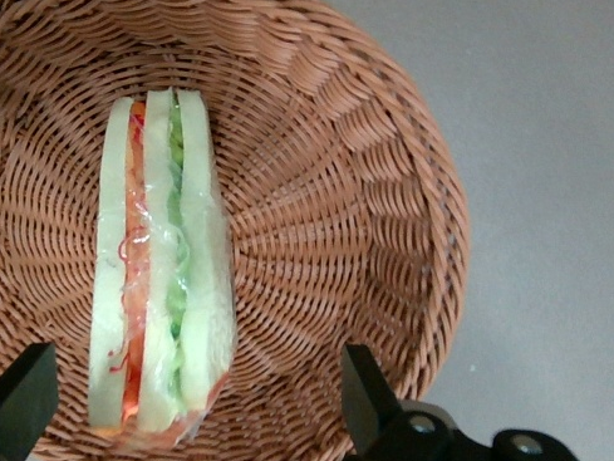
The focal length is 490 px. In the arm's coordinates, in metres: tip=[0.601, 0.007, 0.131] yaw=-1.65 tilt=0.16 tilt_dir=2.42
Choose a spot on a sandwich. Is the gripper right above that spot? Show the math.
Sandwich: at (162, 314)
Where the gripper would land: (219, 291)
Offset right in the picture ≈ -0.020 m
Offset up in the picture ≈ -0.003 m
Picture right, in the arm's axes = (cos(yaw), sin(yaw)) = (cos(-1.65), sin(-1.65)) = (-0.079, -0.997)
Picture up, in the arm's axes = (-sin(yaw), cos(yaw)) = (0.997, -0.079)
Move = offset right * picture right + offset up * picture up = -0.020 * (-0.079, -0.997) + (-0.003) * (0.997, -0.079) = (-0.001, 0.020) m
Goal = tip + move = (0.601, 0.007) + (-0.001, 0.020) = (0.600, 0.027) m
Distance to move = sqrt((-0.001)^2 + 0.020^2) = 0.02002 m
Lined up (within 0.02 m)? 0.02002 >= 0.02, so no
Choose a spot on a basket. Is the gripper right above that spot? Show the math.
Basket: at (343, 195)
Where the gripper would land: (219, 291)
Offset right in the picture ≈ 0.059 m
Offset up in the picture ≈ 0.020 m
Picture right, in the arm's axes = (cos(yaw), sin(yaw)) = (cos(-1.65), sin(-1.65)) = (-0.079, -0.997)
Picture up, in the arm's axes = (-sin(yaw), cos(yaw)) = (0.997, -0.079)
Move = offset right * picture right + offset up * picture up = 0.059 * (-0.079, -0.997) + 0.020 * (0.997, -0.079) = (0.015, -0.060) m
Goal = tip + move = (0.601, 0.007) + (0.015, -0.060) = (0.616, -0.053) m
Distance to move = sqrt(0.015^2 + (-0.060)^2) = 0.062 m
Lined up (within 0.02 m)? 0.062 >= 0.02, so no
